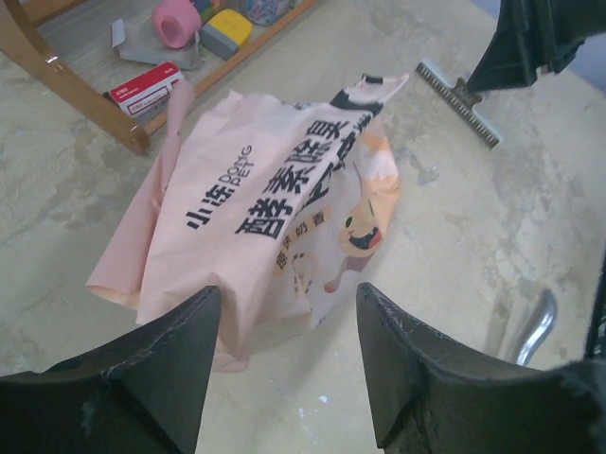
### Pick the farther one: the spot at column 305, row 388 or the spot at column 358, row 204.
The spot at column 305, row 388.

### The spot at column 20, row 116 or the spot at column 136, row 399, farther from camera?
The spot at column 20, row 116.

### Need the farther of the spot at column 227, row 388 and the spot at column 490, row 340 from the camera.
The spot at column 490, row 340.

